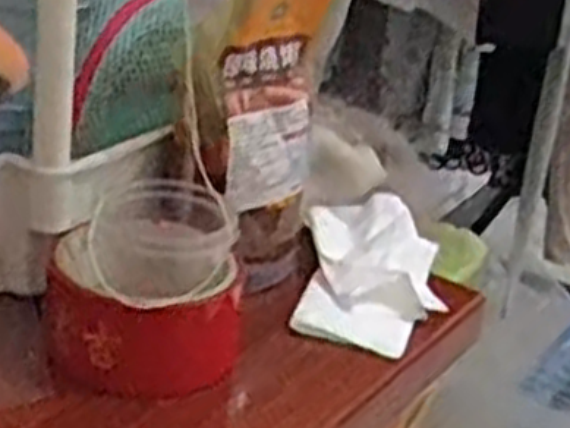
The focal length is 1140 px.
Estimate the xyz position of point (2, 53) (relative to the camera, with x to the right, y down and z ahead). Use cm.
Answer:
(-9.6, -5.5, 38.2)

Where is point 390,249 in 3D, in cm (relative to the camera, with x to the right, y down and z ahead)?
(5.8, 2.0, 63.0)

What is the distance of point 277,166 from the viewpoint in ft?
1.93

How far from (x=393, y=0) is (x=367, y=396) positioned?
2.676ft

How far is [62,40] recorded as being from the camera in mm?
489

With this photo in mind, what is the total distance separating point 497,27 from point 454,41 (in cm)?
5.0

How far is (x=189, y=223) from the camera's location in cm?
55.3

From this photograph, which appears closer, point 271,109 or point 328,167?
point 271,109

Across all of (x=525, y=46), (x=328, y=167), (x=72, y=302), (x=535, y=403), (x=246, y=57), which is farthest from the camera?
(x=535, y=403)

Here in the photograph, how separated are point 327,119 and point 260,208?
57.2 centimetres

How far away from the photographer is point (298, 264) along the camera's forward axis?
608 millimetres

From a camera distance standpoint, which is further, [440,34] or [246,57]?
[440,34]

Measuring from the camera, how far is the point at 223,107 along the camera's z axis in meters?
0.56

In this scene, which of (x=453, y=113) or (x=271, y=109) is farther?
(x=453, y=113)

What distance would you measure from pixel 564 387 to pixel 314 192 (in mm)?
978

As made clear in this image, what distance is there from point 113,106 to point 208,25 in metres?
0.06

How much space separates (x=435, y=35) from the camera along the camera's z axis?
4.329 feet

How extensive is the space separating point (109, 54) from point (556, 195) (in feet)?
3.73

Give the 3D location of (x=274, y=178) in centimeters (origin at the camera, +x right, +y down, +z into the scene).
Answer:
(-0.5, -1.9, 58.9)

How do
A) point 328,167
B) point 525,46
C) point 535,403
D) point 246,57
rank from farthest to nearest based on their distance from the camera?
1. point 535,403
2. point 525,46
3. point 328,167
4. point 246,57

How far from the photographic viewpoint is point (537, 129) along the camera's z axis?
4.523ft

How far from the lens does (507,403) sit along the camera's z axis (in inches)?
73.28

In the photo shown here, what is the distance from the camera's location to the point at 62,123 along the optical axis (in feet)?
1.66
